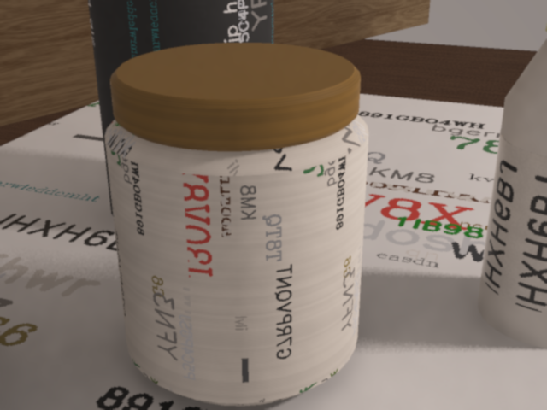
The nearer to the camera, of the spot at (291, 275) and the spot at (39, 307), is the spot at (291, 275).
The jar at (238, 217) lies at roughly 201 millimetres from the camera.
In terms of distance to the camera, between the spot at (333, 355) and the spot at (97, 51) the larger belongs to the spot at (97, 51).
